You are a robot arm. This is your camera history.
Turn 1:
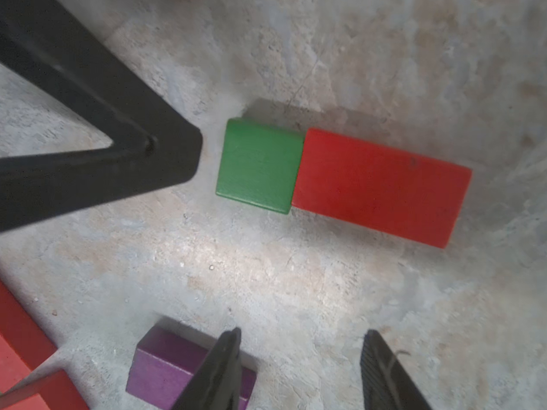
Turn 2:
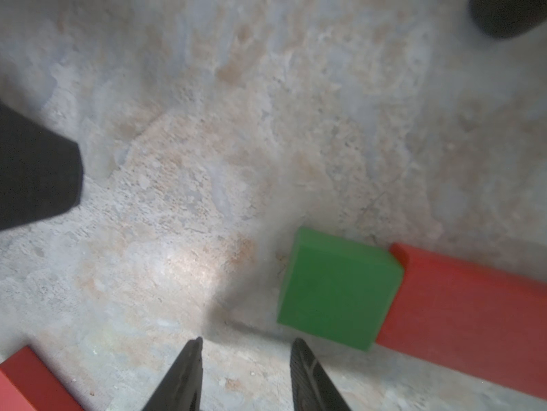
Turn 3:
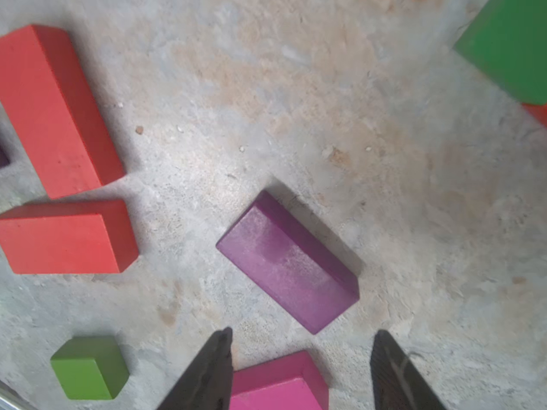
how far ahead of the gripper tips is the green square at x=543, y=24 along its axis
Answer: Approx. 3.5cm.
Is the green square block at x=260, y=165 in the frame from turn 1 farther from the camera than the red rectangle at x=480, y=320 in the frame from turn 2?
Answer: Yes.
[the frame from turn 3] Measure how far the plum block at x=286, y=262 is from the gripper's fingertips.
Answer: Approx. 3.4cm.
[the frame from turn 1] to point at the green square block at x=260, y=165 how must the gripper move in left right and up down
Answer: 1.7cm left, 4.0cm up.
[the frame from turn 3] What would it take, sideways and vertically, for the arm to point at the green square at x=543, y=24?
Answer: 7.2cm right, 8.6cm up.
